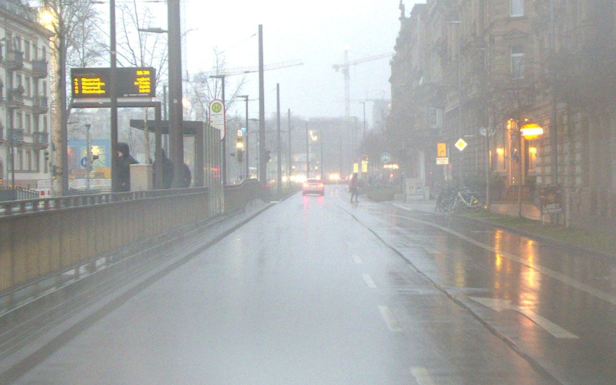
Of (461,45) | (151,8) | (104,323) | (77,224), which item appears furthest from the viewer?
(461,45)

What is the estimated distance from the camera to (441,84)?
71.0 meters

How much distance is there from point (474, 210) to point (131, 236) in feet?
163

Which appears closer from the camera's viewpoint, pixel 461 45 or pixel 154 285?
pixel 154 285

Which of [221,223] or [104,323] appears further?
[221,223]

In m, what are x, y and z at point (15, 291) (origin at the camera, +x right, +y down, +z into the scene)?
(-2.69, 0.90, 14.16)

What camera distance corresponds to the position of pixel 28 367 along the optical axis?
11301 millimetres

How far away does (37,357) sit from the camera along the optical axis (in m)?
11.9

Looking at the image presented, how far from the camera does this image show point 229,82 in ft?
176

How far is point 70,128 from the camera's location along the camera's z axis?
2161cm

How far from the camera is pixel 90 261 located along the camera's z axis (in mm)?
18776

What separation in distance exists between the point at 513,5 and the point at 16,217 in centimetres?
5810

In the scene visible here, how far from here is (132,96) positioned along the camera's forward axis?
30.2 metres

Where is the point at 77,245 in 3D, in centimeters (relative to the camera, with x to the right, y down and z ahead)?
(-266, 61, 1770)

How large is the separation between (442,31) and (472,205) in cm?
1038

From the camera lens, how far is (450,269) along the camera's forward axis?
72.9 m

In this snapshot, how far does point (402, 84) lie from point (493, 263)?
9.32 m

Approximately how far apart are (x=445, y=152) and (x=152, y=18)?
40.6 meters

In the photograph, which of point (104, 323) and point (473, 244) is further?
point (473, 244)

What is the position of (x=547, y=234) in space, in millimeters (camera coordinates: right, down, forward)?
(6362, 1117, 40891)

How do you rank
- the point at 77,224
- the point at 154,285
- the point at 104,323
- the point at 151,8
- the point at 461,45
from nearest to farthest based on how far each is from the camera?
the point at 104,323
the point at 77,224
the point at 154,285
the point at 151,8
the point at 461,45

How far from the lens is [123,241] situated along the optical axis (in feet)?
71.4

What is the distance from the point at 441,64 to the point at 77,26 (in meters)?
50.3
